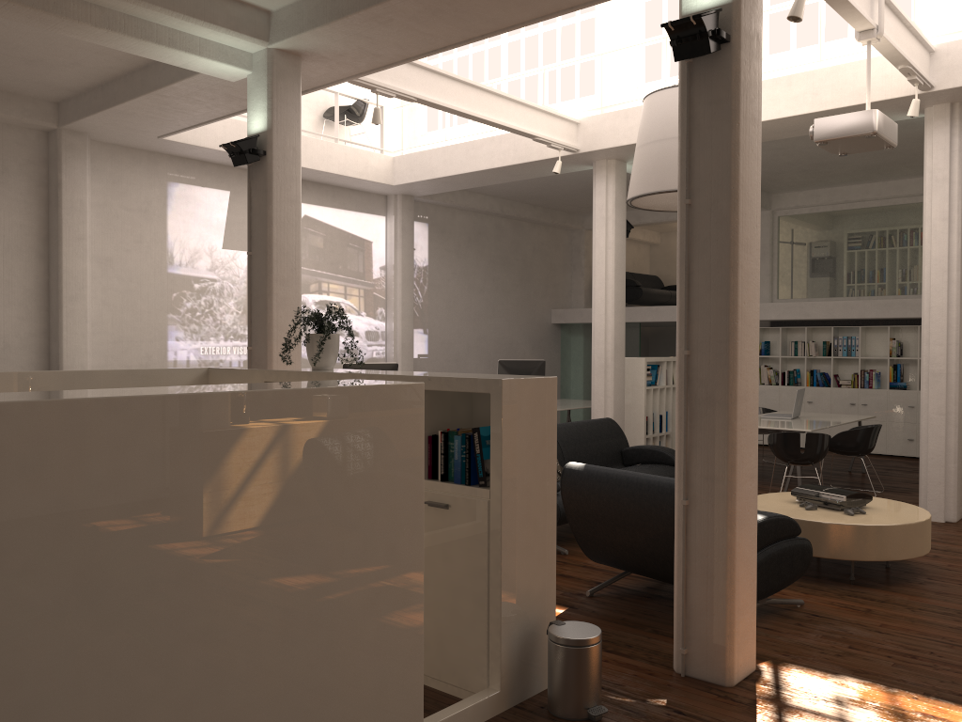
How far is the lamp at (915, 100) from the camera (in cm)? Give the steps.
Edges: (917, 85), (908, 117)
Real span ≈ 36.3 cm
Apparent span = √((917 − 908)² + (117 − 85)²) = 33 px
Focal length ≈ 830 px
Distance = focal length × real span / apparent span = 830 × 36.3 / 33 = 913.0 cm
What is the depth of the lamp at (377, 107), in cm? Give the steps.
Edges: (377, 92), (377, 125)
Real span ≈ 38.0 cm
Apparent span = 125 − 92 = 33 px
Distance = focal length × real span / apparent span = 830 × 38.0 / 33 = 955.8 cm
